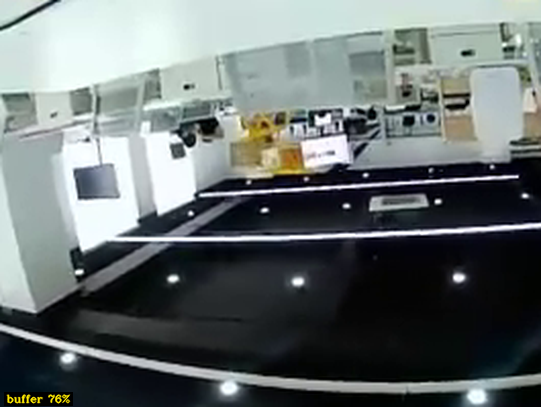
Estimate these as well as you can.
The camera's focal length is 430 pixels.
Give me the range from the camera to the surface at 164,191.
I'd estimate 5.83 m.

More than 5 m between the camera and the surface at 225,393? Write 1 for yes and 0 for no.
0

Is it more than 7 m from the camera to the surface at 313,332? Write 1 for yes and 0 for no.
0

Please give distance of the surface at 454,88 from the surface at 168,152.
Around 4.08 m, point to point.

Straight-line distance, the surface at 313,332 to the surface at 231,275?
Just about 1.52 m.

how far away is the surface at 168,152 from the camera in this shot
It's about 5.77 m away.

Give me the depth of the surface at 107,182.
Depth: 3.97 m.

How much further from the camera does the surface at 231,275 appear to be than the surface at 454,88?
by 2.21 m

